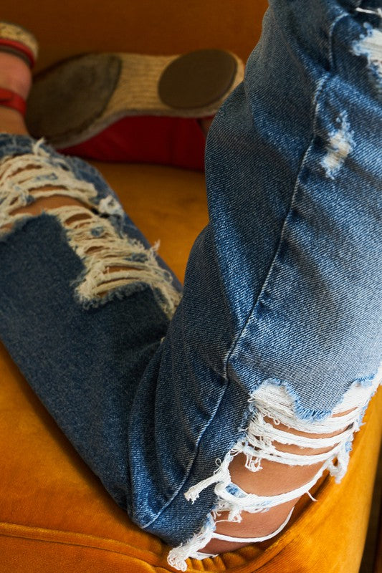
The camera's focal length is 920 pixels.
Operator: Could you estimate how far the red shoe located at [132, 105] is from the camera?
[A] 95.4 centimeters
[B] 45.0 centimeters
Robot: A
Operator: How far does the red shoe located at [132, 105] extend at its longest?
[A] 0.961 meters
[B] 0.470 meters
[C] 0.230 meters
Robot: C
